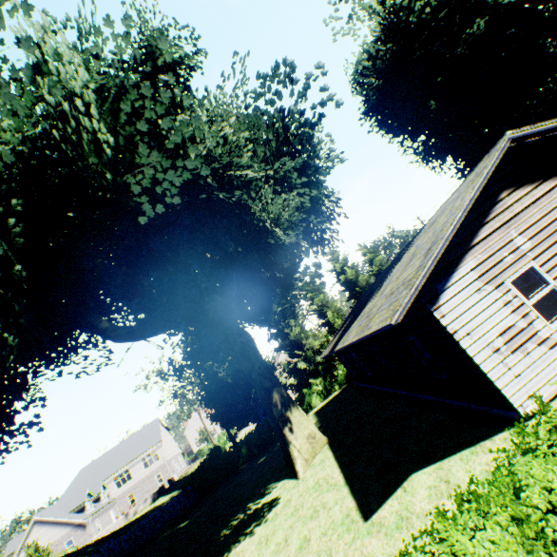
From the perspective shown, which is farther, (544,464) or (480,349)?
(480,349)

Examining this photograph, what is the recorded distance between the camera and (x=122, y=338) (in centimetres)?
1660

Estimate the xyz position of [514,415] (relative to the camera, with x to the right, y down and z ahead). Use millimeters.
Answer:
(5631, 3275, 7357)

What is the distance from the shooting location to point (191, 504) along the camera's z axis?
2663 cm

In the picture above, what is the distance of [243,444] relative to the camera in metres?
28.2

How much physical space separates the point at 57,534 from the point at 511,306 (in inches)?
2361

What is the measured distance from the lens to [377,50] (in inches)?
701

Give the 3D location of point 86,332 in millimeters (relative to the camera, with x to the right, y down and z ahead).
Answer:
(-13078, 3658, 20669)

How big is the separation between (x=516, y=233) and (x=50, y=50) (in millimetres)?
11961

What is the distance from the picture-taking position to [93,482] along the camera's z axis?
173 feet

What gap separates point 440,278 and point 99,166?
950 cm

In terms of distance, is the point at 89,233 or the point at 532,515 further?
the point at 89,233

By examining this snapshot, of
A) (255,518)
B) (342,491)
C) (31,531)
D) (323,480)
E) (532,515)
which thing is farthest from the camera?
(31,531)

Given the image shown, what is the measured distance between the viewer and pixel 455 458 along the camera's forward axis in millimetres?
7720

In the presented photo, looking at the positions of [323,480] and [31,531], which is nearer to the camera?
[323,480]

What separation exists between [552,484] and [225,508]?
65.4 feet

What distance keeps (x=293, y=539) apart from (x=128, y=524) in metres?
33.2

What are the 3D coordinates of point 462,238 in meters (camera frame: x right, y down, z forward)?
(5.18, -1.14, 8.61)

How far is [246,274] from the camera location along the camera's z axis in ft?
54.6

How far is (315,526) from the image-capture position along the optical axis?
9295mm

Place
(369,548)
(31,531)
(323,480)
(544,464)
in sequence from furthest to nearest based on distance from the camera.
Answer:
(31,531) > (323,480) > (369,548) > (544,464)

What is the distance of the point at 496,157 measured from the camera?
8714mm

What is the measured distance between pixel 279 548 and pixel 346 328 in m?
12.0
